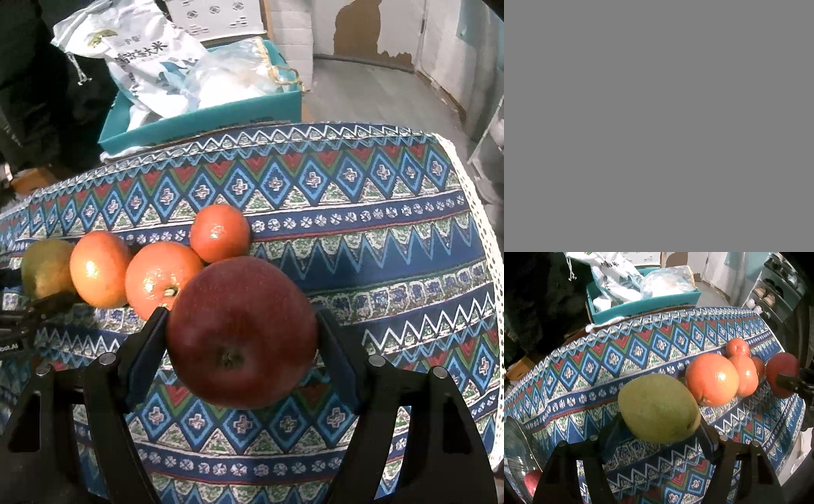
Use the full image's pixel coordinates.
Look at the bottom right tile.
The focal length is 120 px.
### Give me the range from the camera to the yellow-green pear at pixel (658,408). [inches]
3.3

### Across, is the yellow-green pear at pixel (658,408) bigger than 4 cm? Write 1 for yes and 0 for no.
1

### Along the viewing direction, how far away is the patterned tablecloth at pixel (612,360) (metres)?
0.152

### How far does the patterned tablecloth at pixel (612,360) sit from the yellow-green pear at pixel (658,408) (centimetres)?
10.5

